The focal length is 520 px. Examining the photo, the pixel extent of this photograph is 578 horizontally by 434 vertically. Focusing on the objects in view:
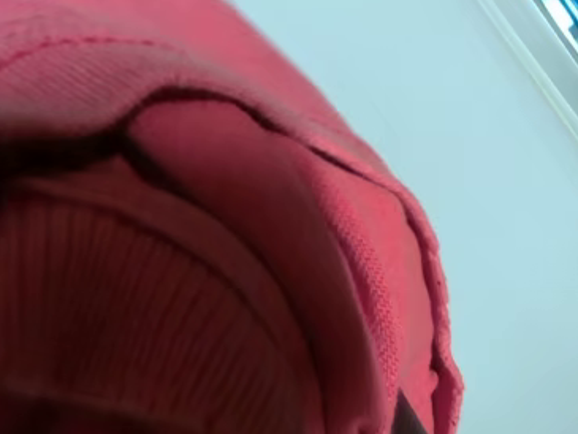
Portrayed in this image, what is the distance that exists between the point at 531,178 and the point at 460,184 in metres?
0.044

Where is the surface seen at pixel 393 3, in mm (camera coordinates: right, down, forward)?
(64, -131, 313)

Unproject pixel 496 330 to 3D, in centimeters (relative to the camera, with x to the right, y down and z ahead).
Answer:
(15.0, 8.2, 36.3)

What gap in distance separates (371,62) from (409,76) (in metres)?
0.026

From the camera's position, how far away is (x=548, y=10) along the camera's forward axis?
299 mm

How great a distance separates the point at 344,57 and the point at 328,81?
0.061ft

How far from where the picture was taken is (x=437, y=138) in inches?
13.05

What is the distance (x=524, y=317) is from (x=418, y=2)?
8.82 inches

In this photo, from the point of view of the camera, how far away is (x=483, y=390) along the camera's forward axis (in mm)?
381

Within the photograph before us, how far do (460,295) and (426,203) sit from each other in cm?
7.2

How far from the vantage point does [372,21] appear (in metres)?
0.320

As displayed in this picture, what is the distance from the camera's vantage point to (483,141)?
0.322 m

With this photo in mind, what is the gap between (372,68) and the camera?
0.330 metres

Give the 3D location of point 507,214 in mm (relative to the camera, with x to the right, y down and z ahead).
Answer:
(145, -2, 333)

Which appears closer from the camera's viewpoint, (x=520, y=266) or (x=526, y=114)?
(x=526, y=114)

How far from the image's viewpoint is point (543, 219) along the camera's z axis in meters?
0.326

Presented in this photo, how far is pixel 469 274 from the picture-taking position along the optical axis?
35.6cm

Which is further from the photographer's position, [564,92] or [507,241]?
[507,241]

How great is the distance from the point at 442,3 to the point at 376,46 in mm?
47

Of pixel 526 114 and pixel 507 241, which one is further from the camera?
pixel 507 241

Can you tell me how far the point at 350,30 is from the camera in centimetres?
32.7
